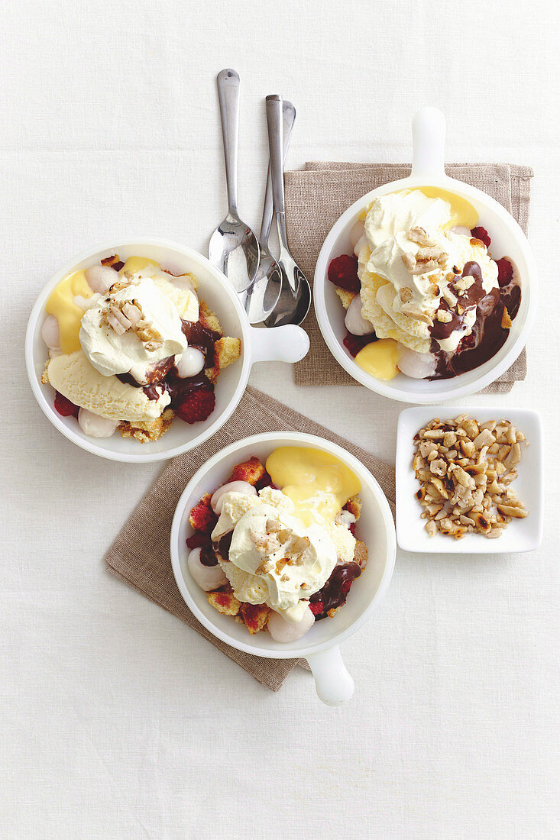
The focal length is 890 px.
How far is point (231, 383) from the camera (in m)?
0.50
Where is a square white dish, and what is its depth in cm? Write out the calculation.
Pixel: (521, 485)
Endpoints: (397, 485), (542, 485)
Span in pixels = 542 − 397 = 145 px
Actual span ≈ 8.5 cm
Depth = focal length × actual span ÷ span in pixels = 890 × 8.5 ÷ 145 = 52.2 cm
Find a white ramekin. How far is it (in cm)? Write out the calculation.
Pixel: (500, 249)
Endpoints: (419, 402), (439, 112)
Span in pixels = √((439 − 419)² + (402 − 112)²) = 291 px
Actual span ≈ 16.2 cm
Depth = focal length × actual span ÷ span in pixels = 890 × 16.2 ÷ 291 = 49.5 cm
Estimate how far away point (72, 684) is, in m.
0.54
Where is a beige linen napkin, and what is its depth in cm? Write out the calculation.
Pixel: (163, 499)
Endpoints: (156, 602), (292, 411)
Span in pixels = √((292 − 156)² + (602 − 411)²) = 234 px
Actual span ≈ 14.0 cm
Depth = focal length × actual span ÷ span in pixels = 890 × 14.0 ÷ 234 = 53.2 cm
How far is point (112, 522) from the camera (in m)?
0.54
